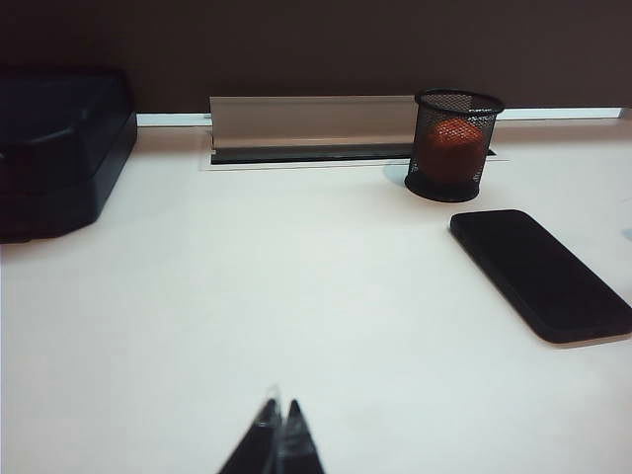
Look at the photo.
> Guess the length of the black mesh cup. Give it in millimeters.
121
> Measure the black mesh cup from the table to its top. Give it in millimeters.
90
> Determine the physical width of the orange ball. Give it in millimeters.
67
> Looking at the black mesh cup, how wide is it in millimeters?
74
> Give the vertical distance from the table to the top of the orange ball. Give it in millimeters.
75
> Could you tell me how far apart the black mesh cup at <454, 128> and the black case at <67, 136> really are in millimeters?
339
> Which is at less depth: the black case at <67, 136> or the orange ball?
black case
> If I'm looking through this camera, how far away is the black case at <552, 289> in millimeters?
330
